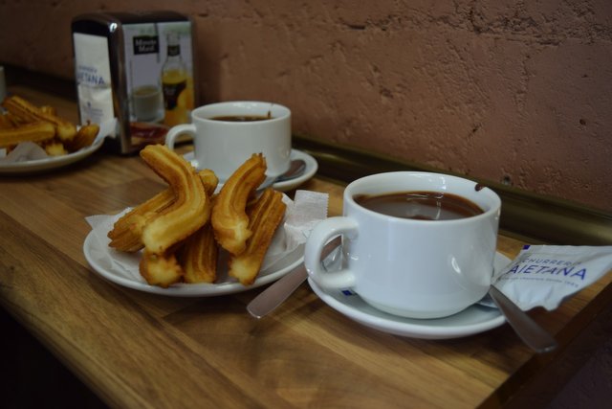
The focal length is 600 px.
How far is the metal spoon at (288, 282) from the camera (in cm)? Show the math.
Edges: (249, 313), (341, 242)
Actual span parallel to the image plane: about 9.7 cm
Span in the image = sqrt((341 - 249)^2 + (313 - 242)^2) = 116 px
Distance from the camera = focal length * actual span / span in the image = 600 * 9.7 / 116 = 50.2 cm
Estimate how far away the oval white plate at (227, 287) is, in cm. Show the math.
Edges: (81, 247), (296, 265)
Actual span parallel to the image plane: about 19.2 cm
Span in the image = sqrt((296 - 81)^2 + (265 - 247)^2) = 216 px
Distance from the camera = focal length * actual span / span in the image = 600 * 19.2 / 216 = 53.3 cm
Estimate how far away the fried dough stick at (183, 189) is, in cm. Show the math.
Edges: (158, 144), (161, 254)
Actual span parallel to the image plane: about 10.0 cm
Span in the image = sqrt((161 - 158)^2 + (254 - 144)^2) = 110 px
Distance from the camera = focal length * actual span / span in the image = 600 * 10.0 / 110 = 54.5 cm
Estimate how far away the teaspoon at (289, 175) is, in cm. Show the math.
Edges: (257, 189), (305, 165)
Actual span parallel to the image plane: about 7.3 cm
Span in the image = sqrt((305 - 257)^2 + (189 - 165)^2) = 54 px
Distance from the camera = focal length * actual span / span in the image = 600 * 7.3 / 54 = 81.1 cm
